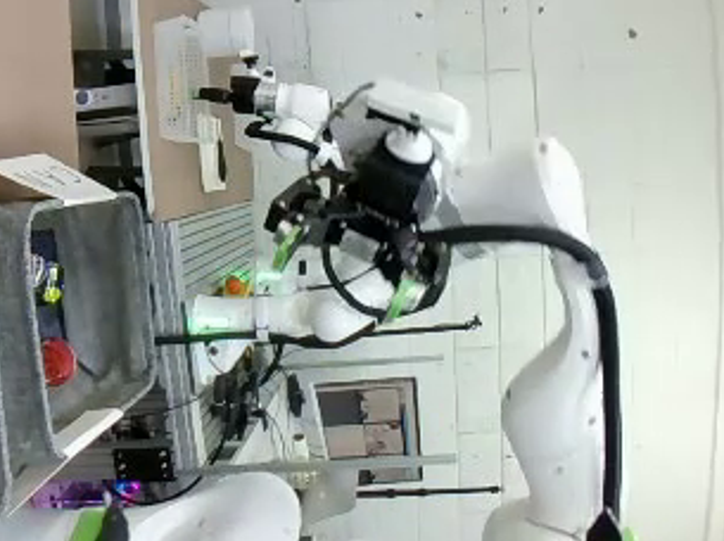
Quick one: the can basket at (110,283) or point (653,219), which is farther out from the camera? -> Point (653,219)
How much distance separates the camera from point (164,22), in meters? Roughly is fine. -> About 1.9 m
Depth to point (364,29), please. [meters] Roughly is fine. -> About 3.5 m
Find the depth of point (162,15). [meters] Roughly is fine. -> About 1.9 m
